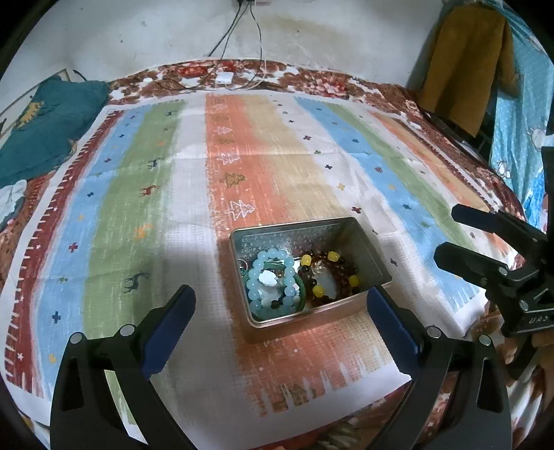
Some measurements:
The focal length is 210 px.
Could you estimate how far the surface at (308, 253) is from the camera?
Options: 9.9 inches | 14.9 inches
9.9 inches
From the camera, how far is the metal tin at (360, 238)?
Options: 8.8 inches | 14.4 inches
8.8 inches
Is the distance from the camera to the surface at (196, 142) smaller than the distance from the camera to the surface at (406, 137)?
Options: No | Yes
Yes
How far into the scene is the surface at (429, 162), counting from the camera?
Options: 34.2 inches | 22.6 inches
22.6 inches
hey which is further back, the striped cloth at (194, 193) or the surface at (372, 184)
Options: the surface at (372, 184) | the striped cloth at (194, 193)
the surface at (372, 184)
